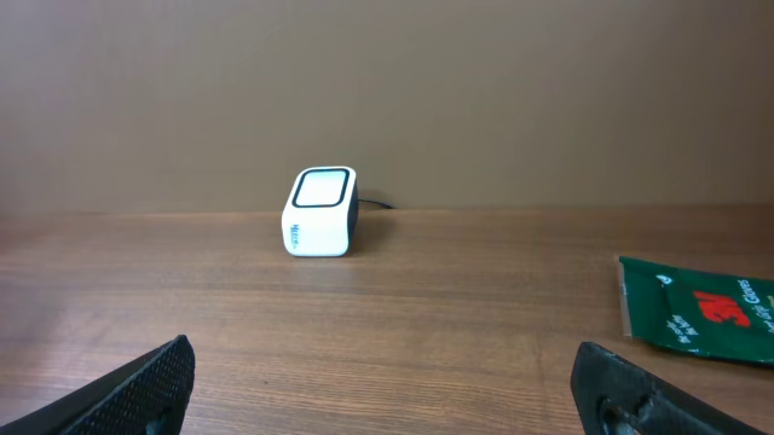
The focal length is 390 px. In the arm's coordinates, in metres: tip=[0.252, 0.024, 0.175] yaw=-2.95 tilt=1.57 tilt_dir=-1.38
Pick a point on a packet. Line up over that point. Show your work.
Packet: at (699, 313)
Spot straight below the gripper: below the picture
Offset right in the picture ≈ 0.267 m
Offset up in the picture ≈ 0.208 m
Picture right, in the arm's axes = (cos(yaw), sin(yaw)) = (cos(-2.95), sin(-2.95)) = (-0.982, -0.190)
Picture up, in the arm's axes = (-sin(yaw), cos(yaw)) = (0.190, -0.982)
Move = offset right × picture right + offset up × picture up = 0.267 × (-0.982, -0.190) + 0.208 × (0.190, -0.982) = (-0.223, -0.255) m
Goal = tip + move = (0.252, 0.024) + (-0.223, -0.255) = (0.029, -0.231) m
Length of the move = √((-0.223)² + (-0.255)²) = 0.339 m
Lined up before the move (within 0.02 m)? 0.339 ≥ 0.02, so no
